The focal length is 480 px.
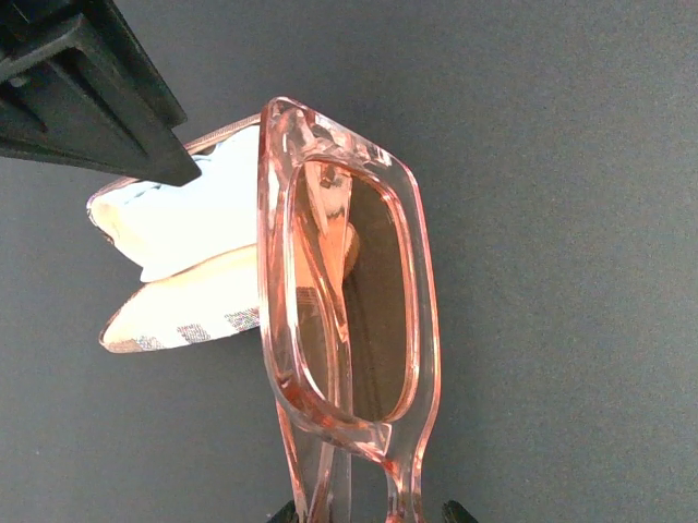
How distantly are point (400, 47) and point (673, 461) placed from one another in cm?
21.0

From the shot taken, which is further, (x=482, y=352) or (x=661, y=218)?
(x=482, y=352)

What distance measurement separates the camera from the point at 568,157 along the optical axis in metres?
0.188

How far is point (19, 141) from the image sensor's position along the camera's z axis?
0.180 metres

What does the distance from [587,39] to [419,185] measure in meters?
0.090

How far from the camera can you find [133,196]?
26.0 cm

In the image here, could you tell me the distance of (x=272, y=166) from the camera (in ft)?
0.330

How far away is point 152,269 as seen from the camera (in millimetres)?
283

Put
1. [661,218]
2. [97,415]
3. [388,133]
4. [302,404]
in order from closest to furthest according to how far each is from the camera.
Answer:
1. [302,404]
2. [661,218]
3. [388,133]
4. [97,415]

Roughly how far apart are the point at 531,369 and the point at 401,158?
4.40 inches

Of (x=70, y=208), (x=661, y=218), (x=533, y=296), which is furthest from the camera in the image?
(x=70, y=208)

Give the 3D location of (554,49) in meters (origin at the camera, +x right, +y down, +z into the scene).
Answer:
(0.085, -0.088, 0.193)

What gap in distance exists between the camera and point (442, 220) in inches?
8.48

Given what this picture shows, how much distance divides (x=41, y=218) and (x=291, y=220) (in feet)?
1.218

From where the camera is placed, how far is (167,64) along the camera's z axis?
317mm

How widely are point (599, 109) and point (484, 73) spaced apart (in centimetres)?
5.2

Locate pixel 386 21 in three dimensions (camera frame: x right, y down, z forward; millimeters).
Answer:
(18, -119, 235)

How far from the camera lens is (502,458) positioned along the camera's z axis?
0.197 meters

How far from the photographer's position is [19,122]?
174 millimetres

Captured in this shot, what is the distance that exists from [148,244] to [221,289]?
76 millimetres

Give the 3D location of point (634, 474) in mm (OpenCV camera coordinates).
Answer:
(106, 80, 171)

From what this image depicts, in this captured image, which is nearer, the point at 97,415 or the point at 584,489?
the point at 584,489

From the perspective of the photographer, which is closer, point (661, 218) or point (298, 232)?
point (298, 232)
